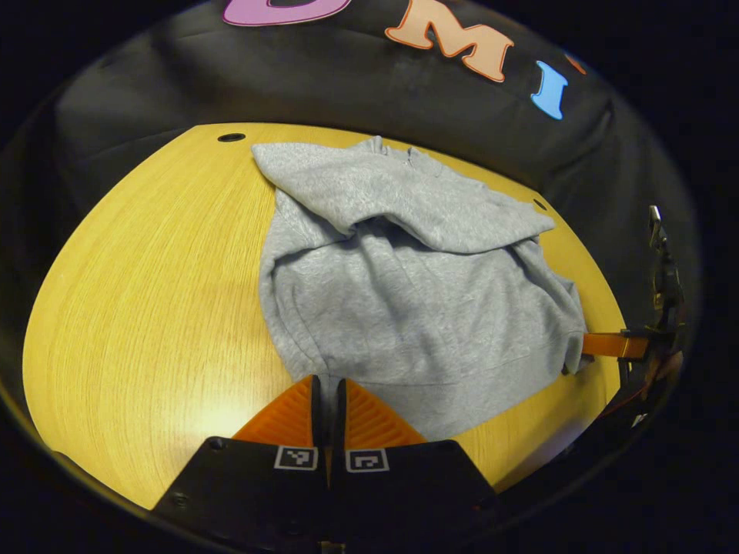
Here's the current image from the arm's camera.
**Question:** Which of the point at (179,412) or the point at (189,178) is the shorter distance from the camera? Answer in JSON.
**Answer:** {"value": "point at (179,412)"}

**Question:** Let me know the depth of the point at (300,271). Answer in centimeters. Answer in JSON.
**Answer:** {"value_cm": 18.6}

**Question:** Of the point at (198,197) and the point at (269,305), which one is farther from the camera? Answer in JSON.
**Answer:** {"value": "point at (198,197)"}

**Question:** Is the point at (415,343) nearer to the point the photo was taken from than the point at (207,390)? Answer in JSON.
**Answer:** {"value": false}

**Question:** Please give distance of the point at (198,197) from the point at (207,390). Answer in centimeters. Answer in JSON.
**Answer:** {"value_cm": 23.1}

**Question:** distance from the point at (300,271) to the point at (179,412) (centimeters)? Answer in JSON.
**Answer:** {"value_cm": 15.0}

